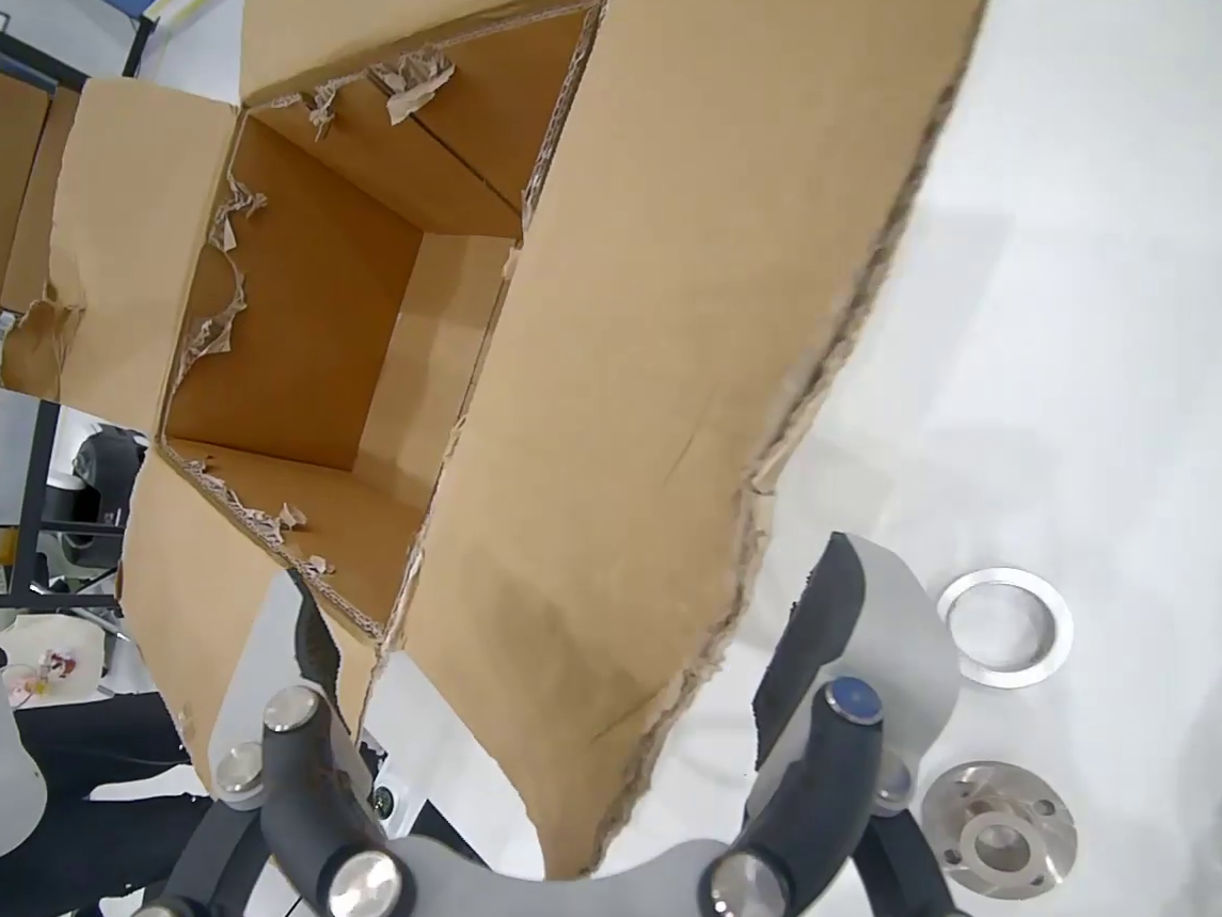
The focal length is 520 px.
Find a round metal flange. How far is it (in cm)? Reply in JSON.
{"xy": [999, 828], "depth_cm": 20.4}
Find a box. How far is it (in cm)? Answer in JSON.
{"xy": [557, 288], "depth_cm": 14.5}
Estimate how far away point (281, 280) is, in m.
0.37
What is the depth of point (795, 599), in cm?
25.8
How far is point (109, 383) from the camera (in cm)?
34.8
